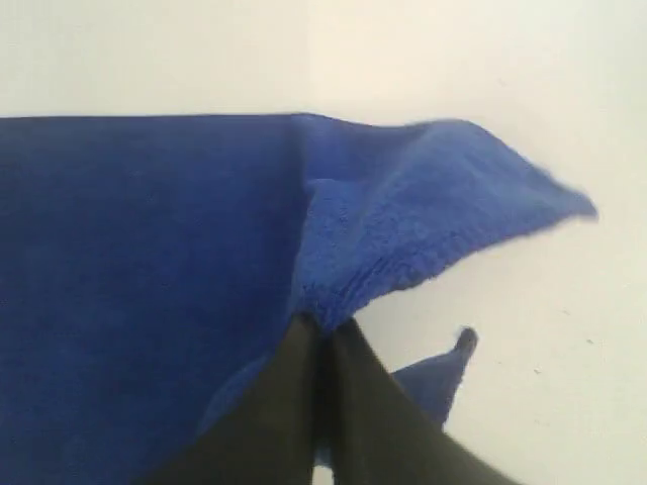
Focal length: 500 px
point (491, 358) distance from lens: 29.2 cm.
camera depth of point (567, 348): 29.3 cm.
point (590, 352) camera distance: 29.3 cm.
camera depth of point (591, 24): 30.0 cm.
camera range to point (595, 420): 29.1 cm.
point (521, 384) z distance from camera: 29.1 cm.
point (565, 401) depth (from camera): 29.1 cm.
